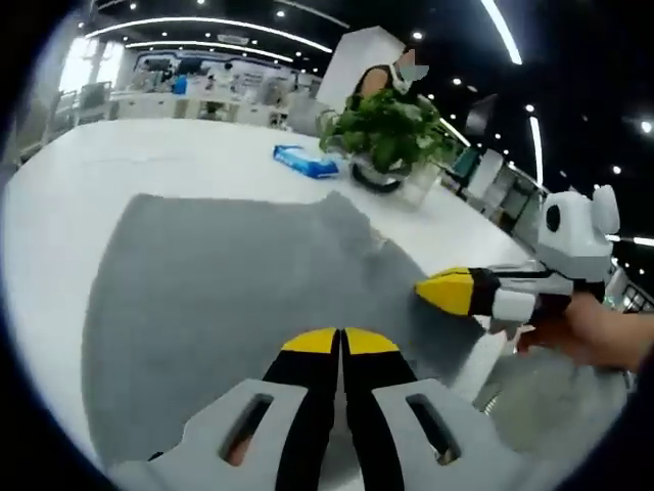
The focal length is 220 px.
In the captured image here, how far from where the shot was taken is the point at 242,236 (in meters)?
0.245

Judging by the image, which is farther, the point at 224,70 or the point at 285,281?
the point at 224,70

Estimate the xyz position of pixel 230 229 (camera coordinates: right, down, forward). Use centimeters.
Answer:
(-13.0, -1.1, 24.6)

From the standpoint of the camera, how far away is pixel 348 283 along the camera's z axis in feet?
0.784

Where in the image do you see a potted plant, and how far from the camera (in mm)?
[383, 133], 494 mm

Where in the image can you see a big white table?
(123,164)

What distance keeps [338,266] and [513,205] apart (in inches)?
240.82

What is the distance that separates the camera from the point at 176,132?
510 millimetres

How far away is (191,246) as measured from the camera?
198 mm

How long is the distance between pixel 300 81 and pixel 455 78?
3.665m

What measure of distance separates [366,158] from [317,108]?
214.3cm

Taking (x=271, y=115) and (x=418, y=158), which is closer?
(x=418, y=158)

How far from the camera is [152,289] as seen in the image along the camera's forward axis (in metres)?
0.136

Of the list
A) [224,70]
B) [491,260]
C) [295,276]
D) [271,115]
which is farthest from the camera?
[224,70]

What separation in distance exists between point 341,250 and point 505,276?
20.0cm

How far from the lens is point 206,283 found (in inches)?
6.74

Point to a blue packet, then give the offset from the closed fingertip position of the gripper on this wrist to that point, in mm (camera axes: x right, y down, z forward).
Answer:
(305, 161), offset (-74, -242, 387)

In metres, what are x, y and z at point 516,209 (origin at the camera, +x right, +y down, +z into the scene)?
(4.680, -0.760, 4.154)

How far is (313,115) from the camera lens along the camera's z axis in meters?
2.223

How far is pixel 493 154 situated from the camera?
4.149 meters
